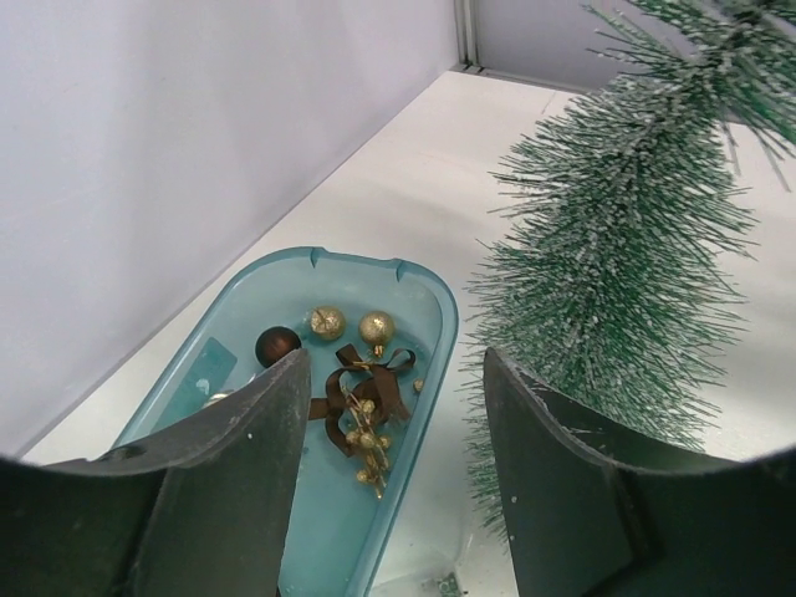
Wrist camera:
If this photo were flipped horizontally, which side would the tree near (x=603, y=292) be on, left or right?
Left.
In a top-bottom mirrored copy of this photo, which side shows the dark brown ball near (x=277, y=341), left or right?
Left.
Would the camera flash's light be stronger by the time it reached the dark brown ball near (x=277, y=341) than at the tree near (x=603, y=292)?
No.
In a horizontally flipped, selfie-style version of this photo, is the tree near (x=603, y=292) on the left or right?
Left.
